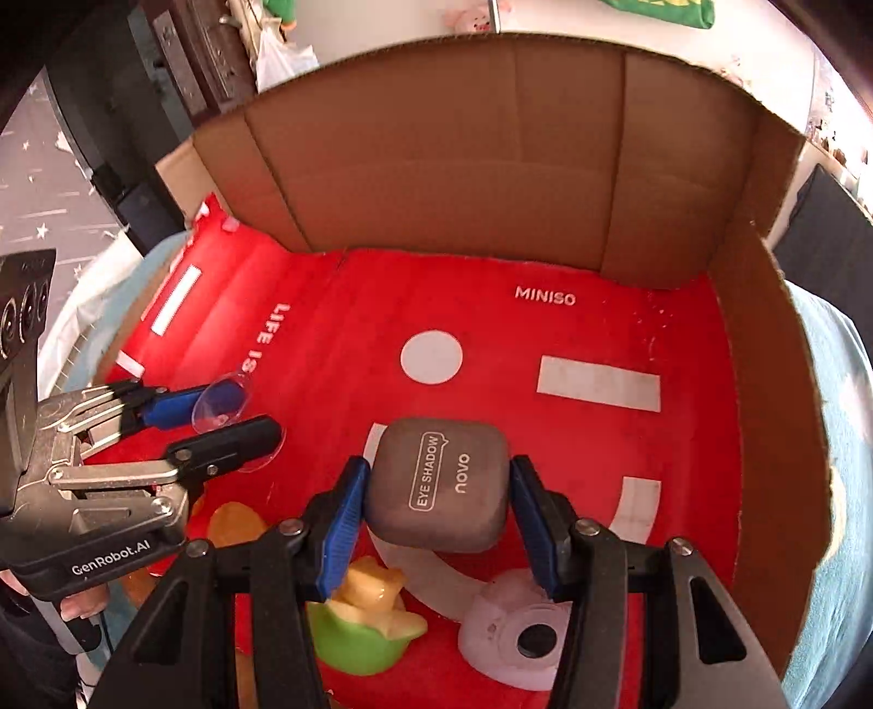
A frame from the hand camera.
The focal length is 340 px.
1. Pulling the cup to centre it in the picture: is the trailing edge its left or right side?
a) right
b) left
b
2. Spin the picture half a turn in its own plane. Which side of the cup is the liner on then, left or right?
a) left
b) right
a
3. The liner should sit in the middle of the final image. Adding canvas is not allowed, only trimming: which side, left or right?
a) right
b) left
b
